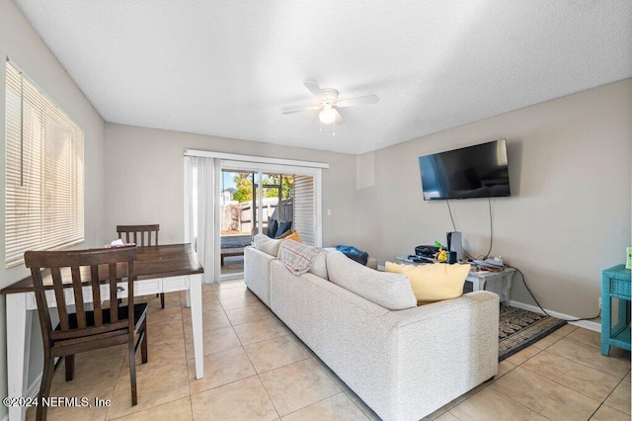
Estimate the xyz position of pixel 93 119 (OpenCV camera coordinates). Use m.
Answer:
(-2.65, -1.09, 3.10)

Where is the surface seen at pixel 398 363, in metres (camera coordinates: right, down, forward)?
(0.41, 0.76, 1.29)

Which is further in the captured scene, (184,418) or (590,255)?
(590,255)

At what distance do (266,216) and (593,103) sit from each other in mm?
4500

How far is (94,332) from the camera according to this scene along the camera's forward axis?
1.49 meters

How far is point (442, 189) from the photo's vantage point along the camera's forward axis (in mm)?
3789

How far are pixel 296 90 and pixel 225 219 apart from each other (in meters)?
2.67

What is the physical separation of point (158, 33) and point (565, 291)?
4421mm

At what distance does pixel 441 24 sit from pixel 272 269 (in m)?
2.49

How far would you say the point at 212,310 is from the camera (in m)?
3.01

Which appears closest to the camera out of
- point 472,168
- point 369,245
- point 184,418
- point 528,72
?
point 184,418

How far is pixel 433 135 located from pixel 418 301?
328 cm

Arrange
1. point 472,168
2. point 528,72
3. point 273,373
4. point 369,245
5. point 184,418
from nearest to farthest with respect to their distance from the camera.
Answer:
point 184,418 < point 273,373 < point 528,72 < point 472,168 < point 369,245

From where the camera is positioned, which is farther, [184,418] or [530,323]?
[530,323]

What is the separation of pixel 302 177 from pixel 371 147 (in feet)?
4.89

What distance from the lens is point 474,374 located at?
163cm

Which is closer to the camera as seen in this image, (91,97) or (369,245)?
(91,97)

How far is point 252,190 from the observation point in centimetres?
478

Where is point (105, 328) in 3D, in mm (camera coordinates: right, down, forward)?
(-1225, 686, 1514)

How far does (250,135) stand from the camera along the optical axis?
4250mm

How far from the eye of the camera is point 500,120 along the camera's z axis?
10.9 feet

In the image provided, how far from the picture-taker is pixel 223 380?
1.80 m

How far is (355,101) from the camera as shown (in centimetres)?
252
